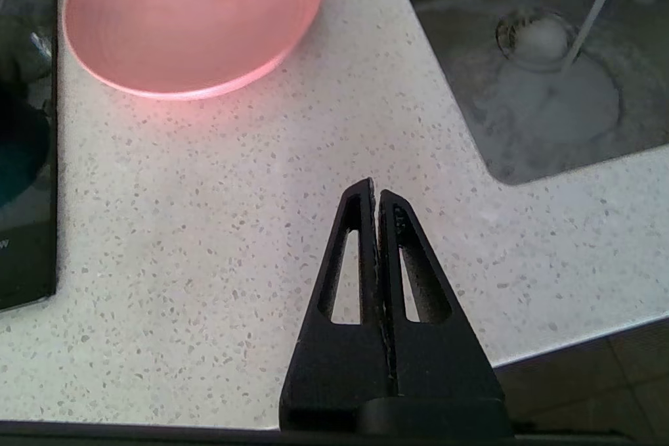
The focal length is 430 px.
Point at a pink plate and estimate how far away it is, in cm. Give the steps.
Pixel: (179, 36)
Edges: (65, 36), (301, 36)
Apparent span = 301 - 65 = 236 px
Real span: about 18.4 cm
Distance = focal length * real span / apparent span = 430 * 18.4 / 236 = 33.5 cm
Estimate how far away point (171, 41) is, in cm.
34.3
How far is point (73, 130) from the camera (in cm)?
31.5
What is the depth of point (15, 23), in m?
0.360
